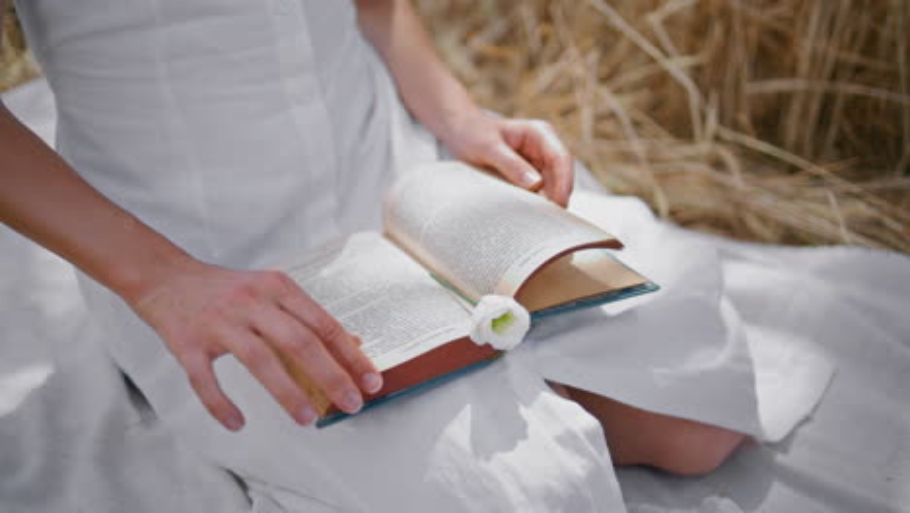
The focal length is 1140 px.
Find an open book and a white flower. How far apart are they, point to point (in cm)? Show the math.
Open book: at (452, 274), depth ≈ 83.8 cm
White flower: at (498, 323), depth ≈ 77.6 cm
Gap across the image ≈ 4.5 cm
Depth gap = 83.8 - 77.6 = 6.2 cm
Total distance = sqrt(gap across the image^2 + depth gap^2) = sqrt(4.5^2 + 6.2^2) = 7.7 cm
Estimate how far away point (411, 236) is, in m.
0.89
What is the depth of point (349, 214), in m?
0.97
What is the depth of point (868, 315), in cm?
107.3
